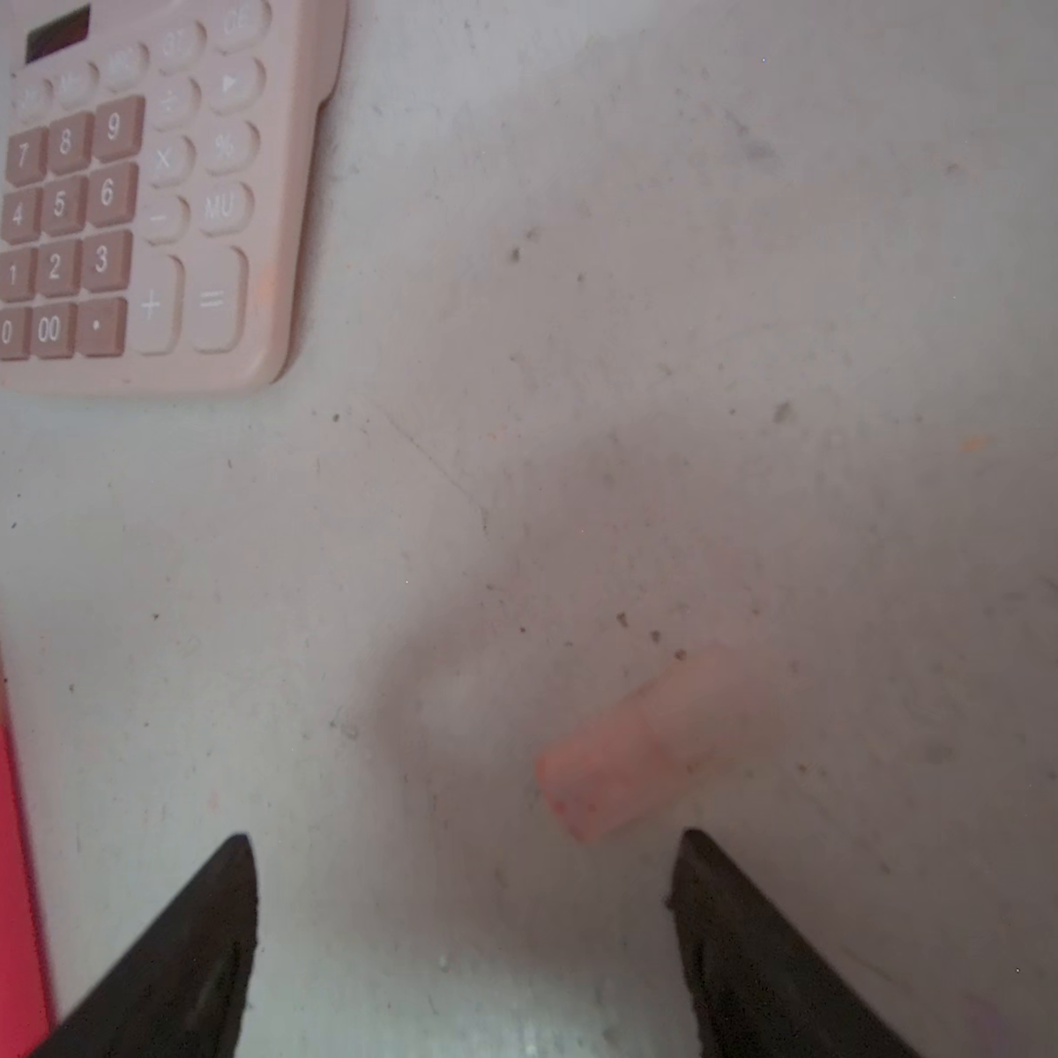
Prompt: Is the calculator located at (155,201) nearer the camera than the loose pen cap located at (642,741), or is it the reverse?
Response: loose pen cap

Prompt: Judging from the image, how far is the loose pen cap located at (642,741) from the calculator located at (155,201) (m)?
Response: 0.17

